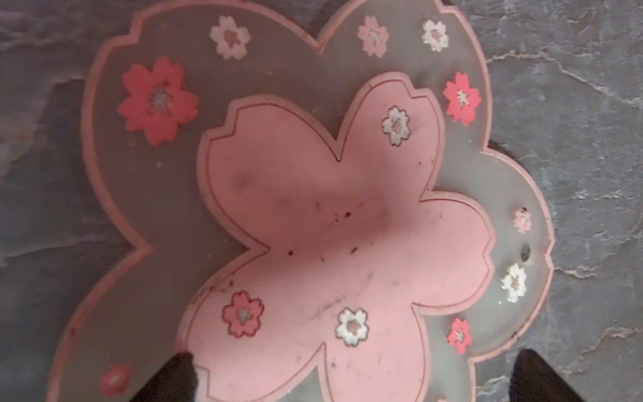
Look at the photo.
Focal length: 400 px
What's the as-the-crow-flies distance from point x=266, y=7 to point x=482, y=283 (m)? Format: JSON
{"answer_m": 0.109}
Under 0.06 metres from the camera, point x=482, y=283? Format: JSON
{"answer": false}
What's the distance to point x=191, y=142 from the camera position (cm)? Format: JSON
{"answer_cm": 10.5}
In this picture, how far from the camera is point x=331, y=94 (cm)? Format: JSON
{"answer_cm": 11.6}
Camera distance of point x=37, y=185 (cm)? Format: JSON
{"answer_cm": 9.5}
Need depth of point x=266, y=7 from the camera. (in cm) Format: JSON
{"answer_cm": 10.7}
